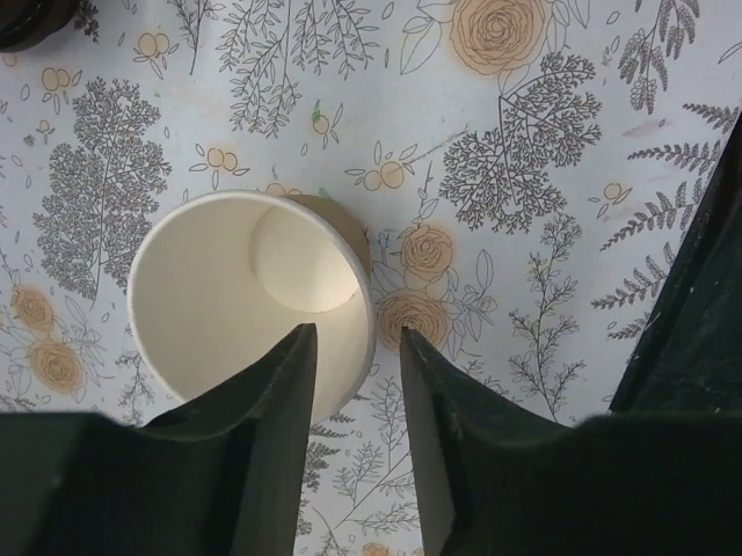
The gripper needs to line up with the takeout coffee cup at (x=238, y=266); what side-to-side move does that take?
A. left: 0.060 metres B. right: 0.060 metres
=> A
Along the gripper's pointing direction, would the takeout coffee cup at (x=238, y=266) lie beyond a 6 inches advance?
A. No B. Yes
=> A
